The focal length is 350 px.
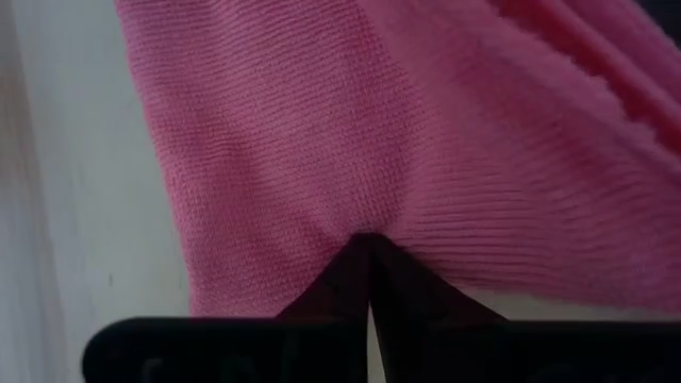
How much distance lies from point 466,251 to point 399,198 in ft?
0.079

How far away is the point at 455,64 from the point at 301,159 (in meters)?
0.053

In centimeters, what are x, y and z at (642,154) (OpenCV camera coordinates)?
(7.0, -0.9, 8.0)

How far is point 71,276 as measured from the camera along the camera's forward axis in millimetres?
149

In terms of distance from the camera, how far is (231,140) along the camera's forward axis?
0.116 m

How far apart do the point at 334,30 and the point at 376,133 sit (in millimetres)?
33

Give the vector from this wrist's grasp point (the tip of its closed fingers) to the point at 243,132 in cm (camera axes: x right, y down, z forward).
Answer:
(-4.4, -4.0, 0.6)

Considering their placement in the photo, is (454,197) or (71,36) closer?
(454,197)

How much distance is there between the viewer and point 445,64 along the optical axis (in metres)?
0.094

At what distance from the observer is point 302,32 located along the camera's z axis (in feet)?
0.346

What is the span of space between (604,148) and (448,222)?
0.041 m

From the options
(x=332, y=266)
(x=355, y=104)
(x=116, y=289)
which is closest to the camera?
(x=332, y=266)

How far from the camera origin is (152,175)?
0.135 meters

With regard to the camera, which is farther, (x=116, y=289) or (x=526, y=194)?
(x=116, y=289)

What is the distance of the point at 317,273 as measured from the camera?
0.359 feet

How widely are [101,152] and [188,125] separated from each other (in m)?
0.055

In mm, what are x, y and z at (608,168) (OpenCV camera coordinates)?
(64, -6, 82)

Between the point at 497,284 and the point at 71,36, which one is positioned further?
the point at 71,36

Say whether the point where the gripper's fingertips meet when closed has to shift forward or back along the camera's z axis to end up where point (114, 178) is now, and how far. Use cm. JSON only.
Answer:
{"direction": "forward", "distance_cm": 3.1}

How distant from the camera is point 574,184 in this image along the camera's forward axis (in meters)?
0.085

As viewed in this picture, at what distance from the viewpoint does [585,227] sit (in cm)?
8.5

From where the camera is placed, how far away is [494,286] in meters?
0.095

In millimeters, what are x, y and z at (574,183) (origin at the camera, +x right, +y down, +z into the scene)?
(57, -3, 85)

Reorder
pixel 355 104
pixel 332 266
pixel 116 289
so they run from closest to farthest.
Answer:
pixel 332 266
pixel 355 104
pixel 116 289

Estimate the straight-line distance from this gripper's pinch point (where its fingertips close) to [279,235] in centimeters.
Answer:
3.2

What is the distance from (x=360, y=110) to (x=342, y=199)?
0.028 metres

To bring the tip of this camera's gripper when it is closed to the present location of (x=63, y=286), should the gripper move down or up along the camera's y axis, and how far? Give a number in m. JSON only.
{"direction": "down", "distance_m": 0.022}
